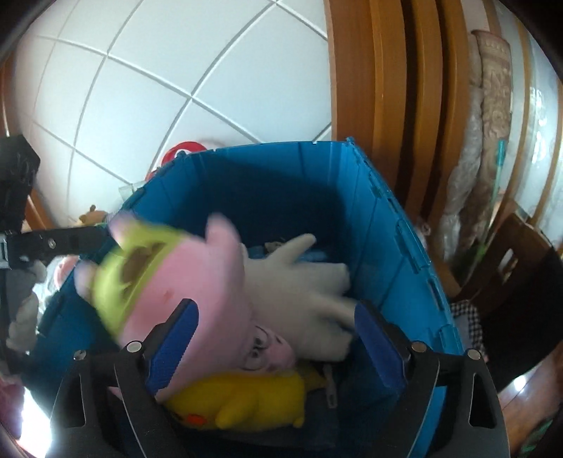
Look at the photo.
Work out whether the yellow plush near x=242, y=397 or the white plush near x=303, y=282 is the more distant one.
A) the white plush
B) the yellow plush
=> A) the white plush
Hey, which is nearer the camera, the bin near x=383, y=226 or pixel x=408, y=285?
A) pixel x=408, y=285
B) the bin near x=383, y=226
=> A) pixel x=408, y=285
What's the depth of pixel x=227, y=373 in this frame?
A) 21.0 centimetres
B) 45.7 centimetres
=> A) 21.0 centimetres
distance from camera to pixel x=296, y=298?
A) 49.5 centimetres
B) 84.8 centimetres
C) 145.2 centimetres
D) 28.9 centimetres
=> D) 28.9 centimetres
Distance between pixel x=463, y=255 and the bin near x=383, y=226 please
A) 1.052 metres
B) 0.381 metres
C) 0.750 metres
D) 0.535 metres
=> A) 1.052 metres
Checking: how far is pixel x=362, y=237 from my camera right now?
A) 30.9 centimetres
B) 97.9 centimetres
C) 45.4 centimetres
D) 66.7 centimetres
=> A) 30.9 centimetres
